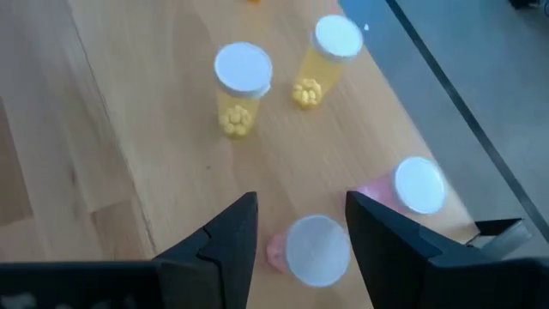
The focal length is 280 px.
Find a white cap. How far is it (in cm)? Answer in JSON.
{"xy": [243, 65], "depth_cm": 12.6}
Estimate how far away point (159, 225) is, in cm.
15.4
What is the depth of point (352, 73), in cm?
21.5
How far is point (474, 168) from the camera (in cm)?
150.3
